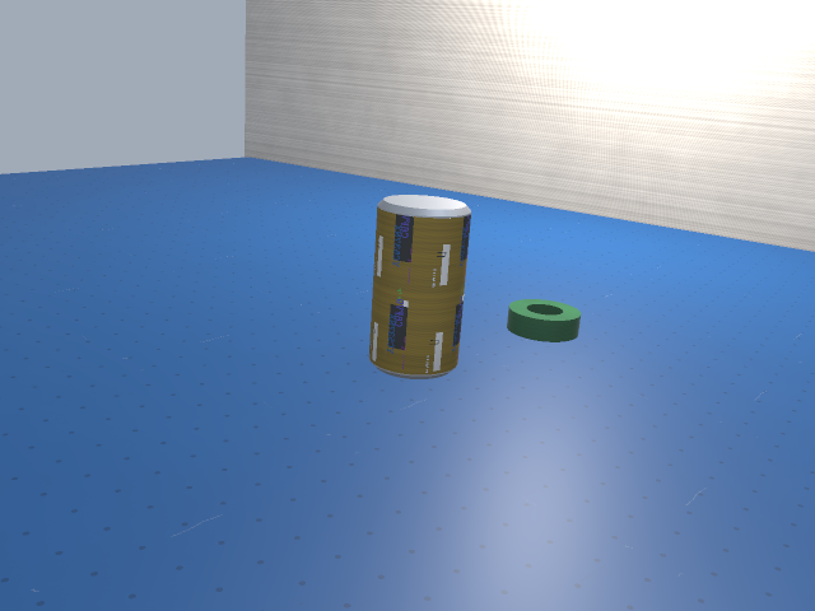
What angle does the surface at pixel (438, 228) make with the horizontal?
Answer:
90 degrees
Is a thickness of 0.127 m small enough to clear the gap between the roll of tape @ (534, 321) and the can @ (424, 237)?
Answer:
no
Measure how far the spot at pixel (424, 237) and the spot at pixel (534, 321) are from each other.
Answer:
0.171 m
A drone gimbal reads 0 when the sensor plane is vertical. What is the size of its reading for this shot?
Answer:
17 degrees
